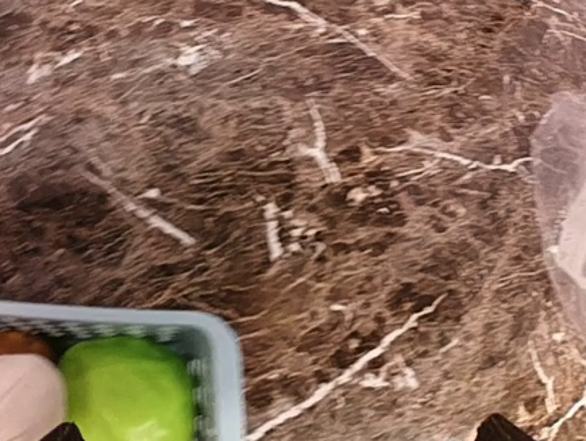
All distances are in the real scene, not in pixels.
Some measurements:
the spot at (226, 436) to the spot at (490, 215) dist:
0.29 m
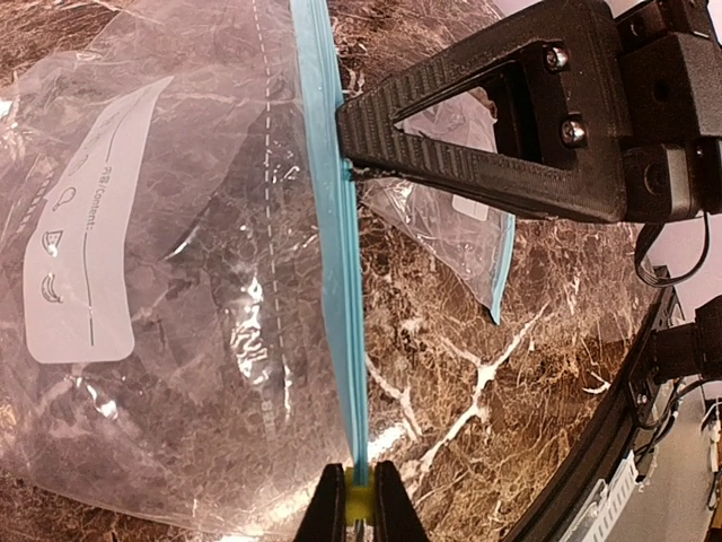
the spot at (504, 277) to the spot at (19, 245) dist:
0.31 m
